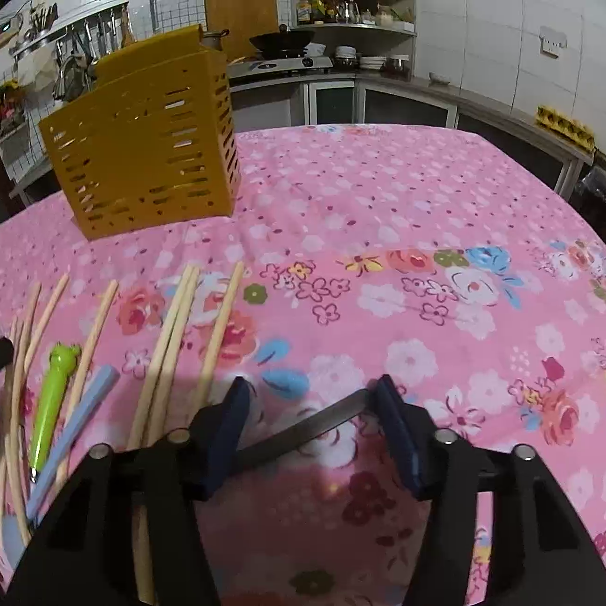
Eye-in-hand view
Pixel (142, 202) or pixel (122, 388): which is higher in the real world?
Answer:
pixel (142, 202)
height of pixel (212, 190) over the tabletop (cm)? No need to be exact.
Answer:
~2 cm
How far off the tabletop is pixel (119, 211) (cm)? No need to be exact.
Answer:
~2 cm
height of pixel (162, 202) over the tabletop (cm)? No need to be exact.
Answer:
~2 cm
